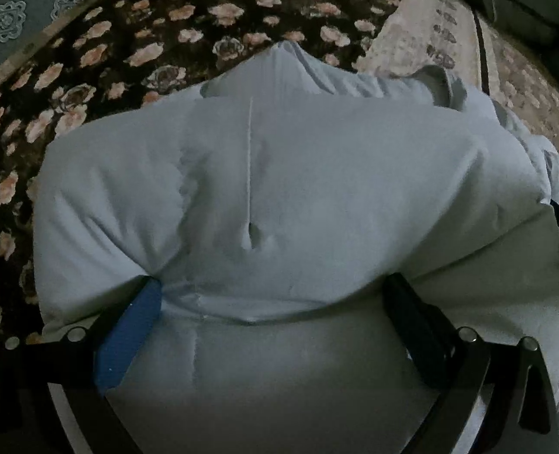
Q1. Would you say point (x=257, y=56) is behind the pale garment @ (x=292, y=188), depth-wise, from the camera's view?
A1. yes

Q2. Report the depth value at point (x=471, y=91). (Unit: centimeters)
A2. It's 18.7cm away.

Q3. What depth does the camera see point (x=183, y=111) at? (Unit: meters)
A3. Approximately 0.100m.

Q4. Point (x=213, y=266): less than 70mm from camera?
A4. no

